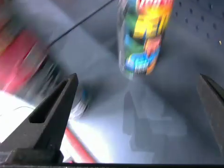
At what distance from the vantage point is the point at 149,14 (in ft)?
0.45

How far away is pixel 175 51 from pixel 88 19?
0.628 feet

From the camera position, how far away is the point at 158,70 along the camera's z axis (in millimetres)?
271

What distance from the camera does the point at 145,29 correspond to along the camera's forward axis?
156 millimetres

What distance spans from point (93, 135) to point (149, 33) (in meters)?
0.17

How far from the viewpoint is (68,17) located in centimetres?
34.2

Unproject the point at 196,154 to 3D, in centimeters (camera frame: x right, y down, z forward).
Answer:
(12.3, 10.3, 21.5)

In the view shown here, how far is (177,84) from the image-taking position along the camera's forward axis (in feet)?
0.84

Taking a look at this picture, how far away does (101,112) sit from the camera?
0.25m

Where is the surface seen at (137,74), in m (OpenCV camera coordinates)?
(0.045, -0.017, 0.272)

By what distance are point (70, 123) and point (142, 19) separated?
18.9 cm

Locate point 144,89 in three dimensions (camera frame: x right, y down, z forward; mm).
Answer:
(56, 9, 260)

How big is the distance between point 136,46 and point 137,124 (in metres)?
0.12

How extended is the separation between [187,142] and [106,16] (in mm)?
285

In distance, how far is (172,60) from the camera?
0.28 metres

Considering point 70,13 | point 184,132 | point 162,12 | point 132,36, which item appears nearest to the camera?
point 162,12

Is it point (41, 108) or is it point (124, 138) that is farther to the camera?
point (124, 138)

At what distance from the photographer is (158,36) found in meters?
0.17

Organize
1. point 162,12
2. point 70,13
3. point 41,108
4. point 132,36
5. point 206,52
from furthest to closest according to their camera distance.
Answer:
point 70,13
point 206,52
point 132,36
point 162,12
point 41,108

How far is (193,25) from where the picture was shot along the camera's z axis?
289 millimetres

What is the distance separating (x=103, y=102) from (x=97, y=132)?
0.05 metres

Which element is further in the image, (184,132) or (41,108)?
(184,132)
